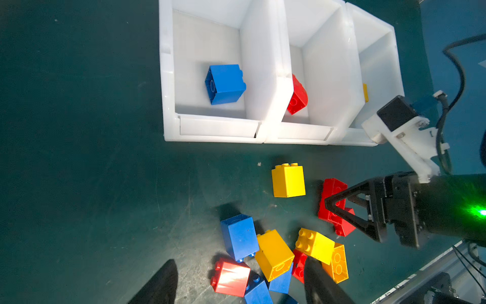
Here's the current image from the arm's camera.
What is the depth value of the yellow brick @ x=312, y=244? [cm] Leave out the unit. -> 23.5
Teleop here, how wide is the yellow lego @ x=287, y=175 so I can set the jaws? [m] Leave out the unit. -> 0.043
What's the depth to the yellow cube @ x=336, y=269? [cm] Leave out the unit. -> 25.7
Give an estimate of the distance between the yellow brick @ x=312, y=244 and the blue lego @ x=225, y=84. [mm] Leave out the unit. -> 228
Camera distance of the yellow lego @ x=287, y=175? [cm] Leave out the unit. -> 22.8
